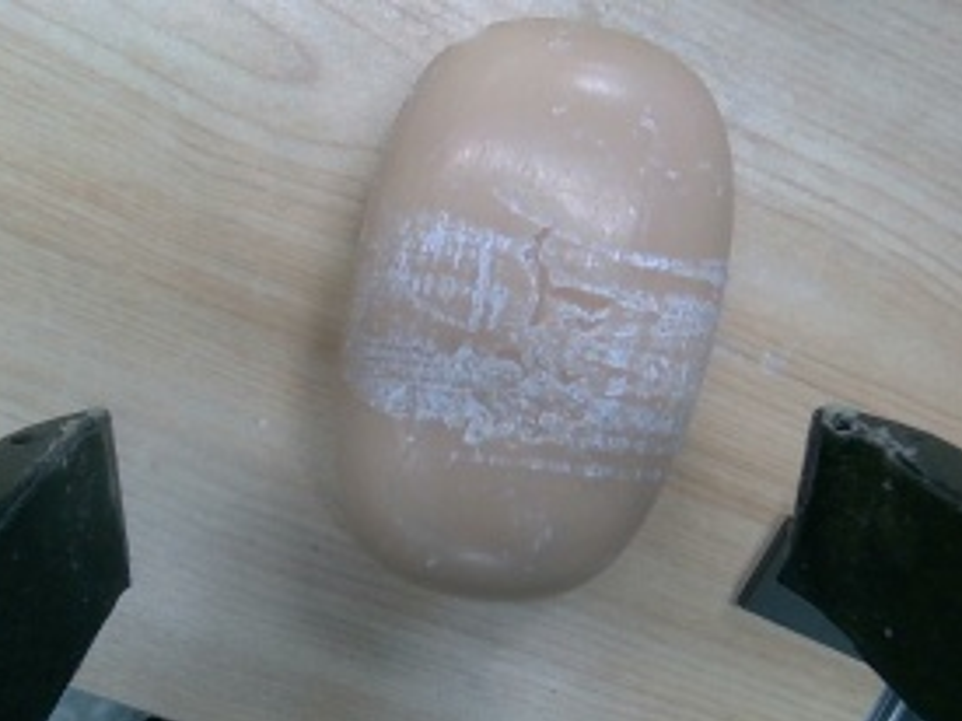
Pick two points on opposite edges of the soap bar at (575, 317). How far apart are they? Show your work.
Physical size: about 5.5 cm
Endpoints: (355, 280), (710, 340)
Size in the image = sqrt((710 - 355)^2 + (340 - 280)^2) = 360 px
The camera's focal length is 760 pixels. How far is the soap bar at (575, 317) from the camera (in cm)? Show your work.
Depth = focal length * physical size / size in the image = 760 * 5.5 / 360 = 11.6 cm
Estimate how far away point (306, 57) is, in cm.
12.5
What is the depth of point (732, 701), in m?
0.157
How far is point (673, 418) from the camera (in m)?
0.118
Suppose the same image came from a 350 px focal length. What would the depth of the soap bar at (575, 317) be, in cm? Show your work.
Depth = focal length * physical size / size in the image = 350 * 5.5 / 360 = 5.3 cm
